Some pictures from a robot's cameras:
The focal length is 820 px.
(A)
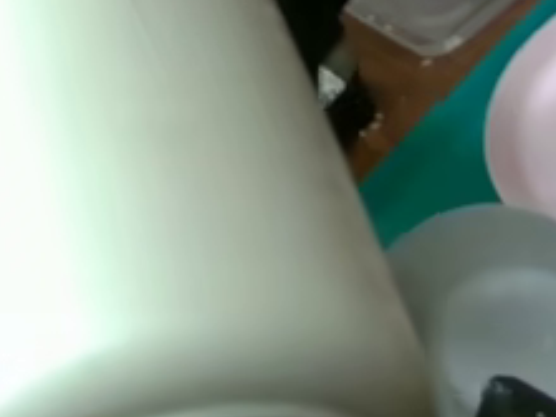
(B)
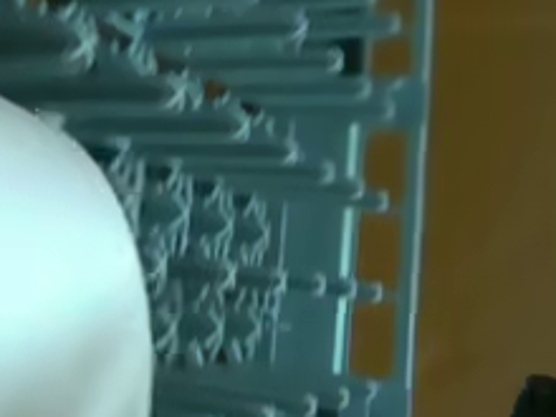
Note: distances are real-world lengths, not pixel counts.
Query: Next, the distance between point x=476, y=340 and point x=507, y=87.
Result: Approximately 19.6 cm.
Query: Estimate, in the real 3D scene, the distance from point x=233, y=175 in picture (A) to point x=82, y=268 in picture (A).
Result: The distance is about 1.7 cm.
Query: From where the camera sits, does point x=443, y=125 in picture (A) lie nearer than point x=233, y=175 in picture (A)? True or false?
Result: false
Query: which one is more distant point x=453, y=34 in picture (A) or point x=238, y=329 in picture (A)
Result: Point x=453, y=34 in picture (A), I'd say.
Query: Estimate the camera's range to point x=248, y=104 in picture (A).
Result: Depth: 8.6 cm.
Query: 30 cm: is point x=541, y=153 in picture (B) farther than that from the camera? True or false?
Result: true
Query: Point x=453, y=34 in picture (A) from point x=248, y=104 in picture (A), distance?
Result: 49.5 cm
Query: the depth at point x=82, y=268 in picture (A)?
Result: Depth: 7.2 cm.
